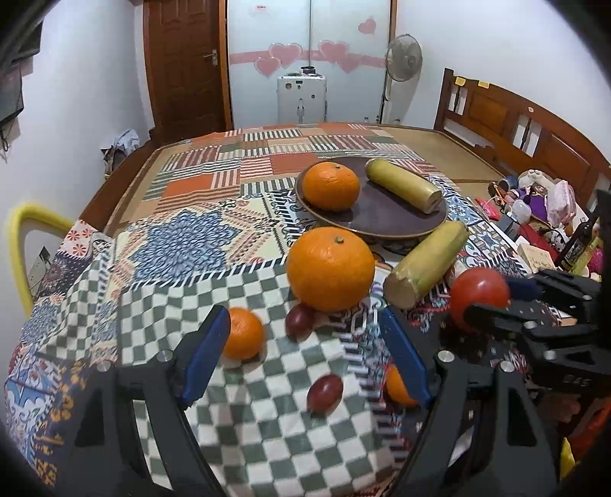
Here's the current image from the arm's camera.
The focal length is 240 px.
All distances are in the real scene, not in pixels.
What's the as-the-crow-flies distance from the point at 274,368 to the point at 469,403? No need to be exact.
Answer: Approximately 15 cm
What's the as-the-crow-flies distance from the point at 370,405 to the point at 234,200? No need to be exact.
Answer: Approximately 28 cm
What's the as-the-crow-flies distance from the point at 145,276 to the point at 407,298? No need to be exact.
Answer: Approximately 25 cm
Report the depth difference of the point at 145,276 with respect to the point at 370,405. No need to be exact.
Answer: Approximately 7 cm
